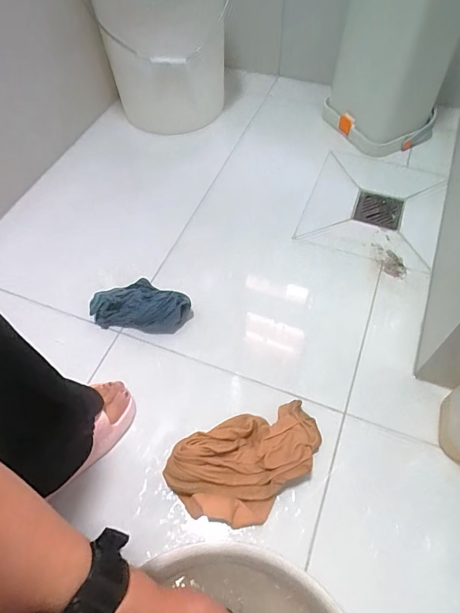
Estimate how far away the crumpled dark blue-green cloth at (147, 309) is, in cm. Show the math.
Edge pixels: (89, 302), (193, 314)
Actual size ≈ 18.4 cm
Size in pixels = √((193 - 89)² + (314 - 302)²) = 105 px
Focal length ≈ 400 px
Distance from the camera = focal length · actual size / size in pixels = 400 · 18.4 / 105 = 70.1 cm
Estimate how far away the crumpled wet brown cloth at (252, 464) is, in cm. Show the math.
Edge pixels: (169, 488), (318, 426)
Actual size ≈ 22.5 cm
Size in pixels = √((318 - 169)² + (488 - 426)²) = 161 px
Distance from the camera = focal length · actual size / size in pixels = 400 · 22.5 / 161 = 55.9 cm
